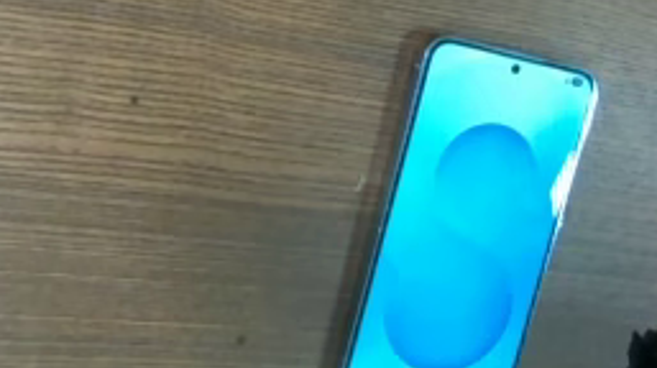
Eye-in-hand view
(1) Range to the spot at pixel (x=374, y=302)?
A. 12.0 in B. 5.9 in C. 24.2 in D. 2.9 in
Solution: A.
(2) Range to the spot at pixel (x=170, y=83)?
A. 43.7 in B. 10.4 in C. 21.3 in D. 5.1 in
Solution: B.
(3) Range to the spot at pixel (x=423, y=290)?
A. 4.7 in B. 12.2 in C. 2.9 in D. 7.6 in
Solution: B.
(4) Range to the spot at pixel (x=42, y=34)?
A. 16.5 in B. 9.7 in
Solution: B.
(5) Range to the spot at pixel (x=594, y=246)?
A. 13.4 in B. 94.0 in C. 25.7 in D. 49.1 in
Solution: A.
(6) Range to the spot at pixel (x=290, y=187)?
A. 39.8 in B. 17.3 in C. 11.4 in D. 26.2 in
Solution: C.
